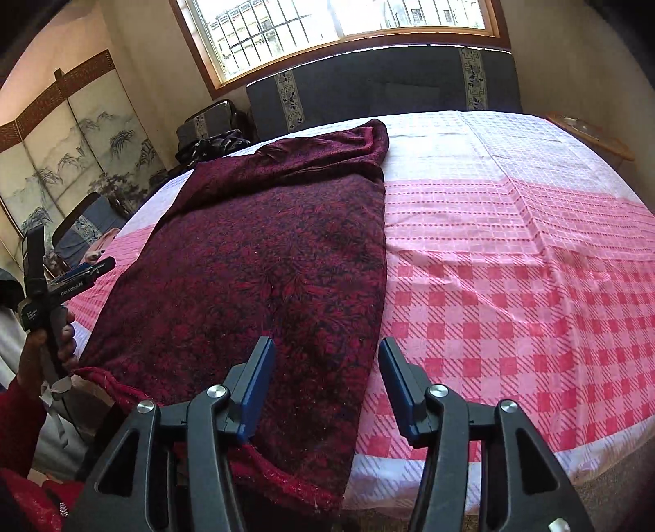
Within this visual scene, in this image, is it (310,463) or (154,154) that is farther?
(154,154)

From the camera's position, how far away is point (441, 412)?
6.6cm

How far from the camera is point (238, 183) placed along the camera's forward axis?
0.374m

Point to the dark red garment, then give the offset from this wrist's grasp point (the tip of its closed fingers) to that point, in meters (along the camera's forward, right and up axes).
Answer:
(262,266), offset (0.096, -0.060, 0.047)

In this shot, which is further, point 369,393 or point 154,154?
point 154,154

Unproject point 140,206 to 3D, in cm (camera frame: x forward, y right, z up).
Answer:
(164.5, -158.0, 61.0)

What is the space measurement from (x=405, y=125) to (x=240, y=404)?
56.3 cm

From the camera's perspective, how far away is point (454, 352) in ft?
0.490

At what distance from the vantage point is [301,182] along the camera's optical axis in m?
0.335

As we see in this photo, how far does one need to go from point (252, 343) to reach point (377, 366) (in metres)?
0.090

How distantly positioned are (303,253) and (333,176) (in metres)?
0.150

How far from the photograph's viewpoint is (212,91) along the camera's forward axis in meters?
1.319

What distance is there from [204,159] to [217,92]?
32.22 inches

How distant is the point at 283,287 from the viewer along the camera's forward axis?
0.198 m

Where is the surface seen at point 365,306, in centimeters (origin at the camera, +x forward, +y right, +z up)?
(16.3, 2.6, -1.9)

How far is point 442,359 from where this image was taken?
0.149 meters

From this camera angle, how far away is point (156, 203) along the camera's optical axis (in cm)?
63.2

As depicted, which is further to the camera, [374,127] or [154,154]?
[154,154]
